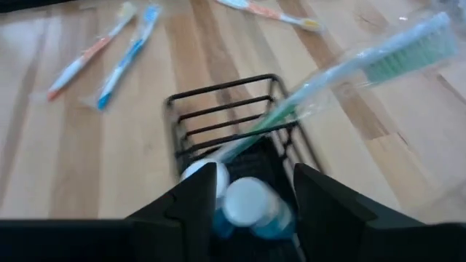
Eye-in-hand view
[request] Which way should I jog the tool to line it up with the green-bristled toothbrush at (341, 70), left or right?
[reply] Right for the green-bristled toothbrush at (341, 70).
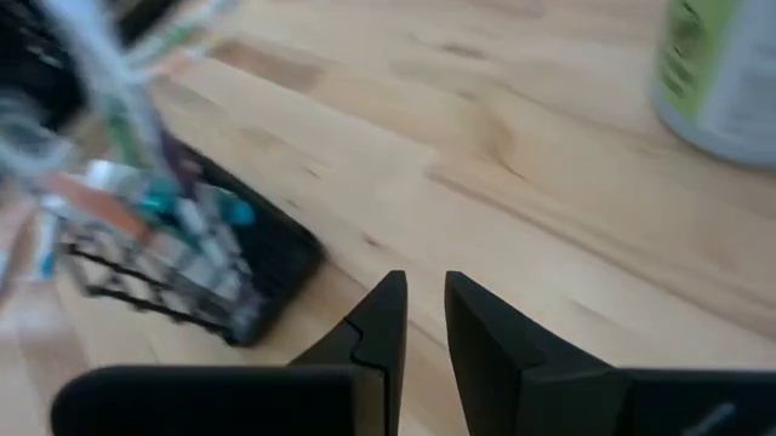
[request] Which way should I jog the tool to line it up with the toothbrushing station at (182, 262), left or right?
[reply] Left for the toothbrushing station at (182, 262).
